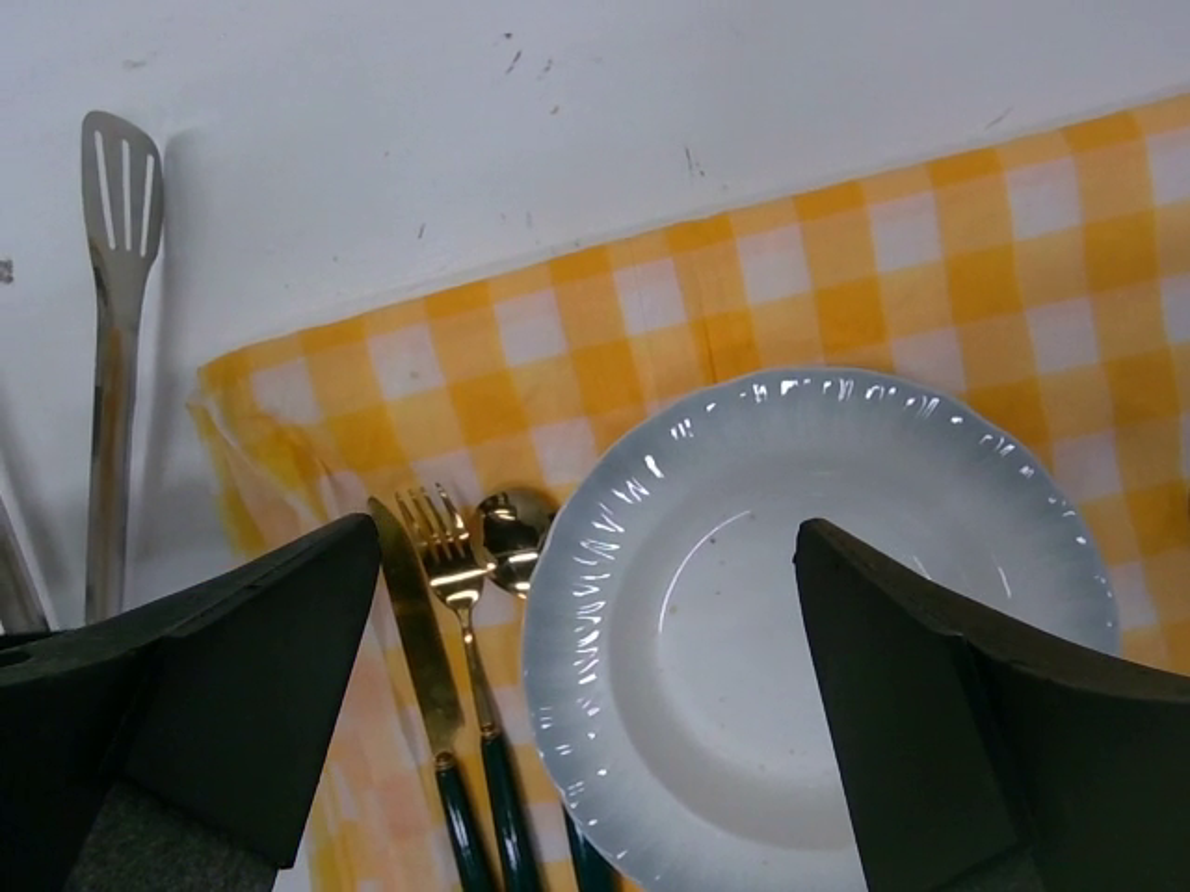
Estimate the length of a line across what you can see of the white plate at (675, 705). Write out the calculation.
Real span ≈ 20.3 cm
Edge pixels: (577, 820), (991, 427)
Span in the image = √((991 - 577)² + (820 - 427)²) = 571 px
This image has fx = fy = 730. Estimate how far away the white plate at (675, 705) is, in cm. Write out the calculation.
Depth = focal length · real span / span in the image = 730 · 20.3 / 571 = 26.0 cm
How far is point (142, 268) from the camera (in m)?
0.318
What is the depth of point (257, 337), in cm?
31.5
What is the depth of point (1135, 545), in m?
0.279
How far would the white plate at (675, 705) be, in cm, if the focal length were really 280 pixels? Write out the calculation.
Depth = focal length · real span / span in the image = 280 · 20.3 / 571 = 10.0 cm
